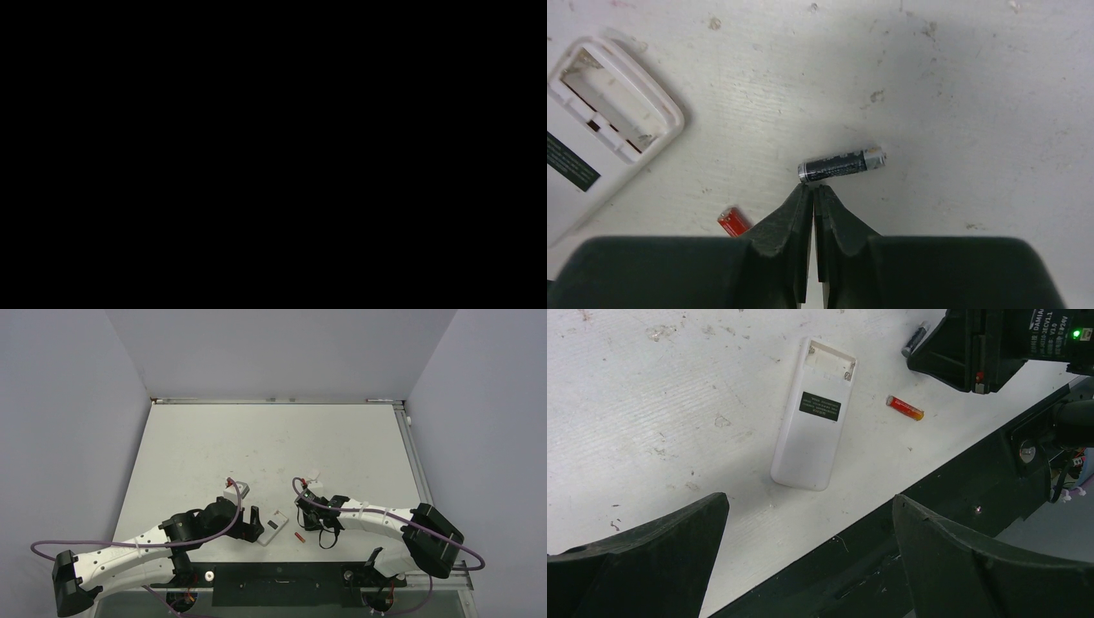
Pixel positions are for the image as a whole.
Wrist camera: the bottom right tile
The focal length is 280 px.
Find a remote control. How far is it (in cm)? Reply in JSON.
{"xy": [812, 440], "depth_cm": 24.6}
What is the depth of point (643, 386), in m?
0.212
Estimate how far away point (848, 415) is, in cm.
27.6
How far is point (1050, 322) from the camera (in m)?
0.167
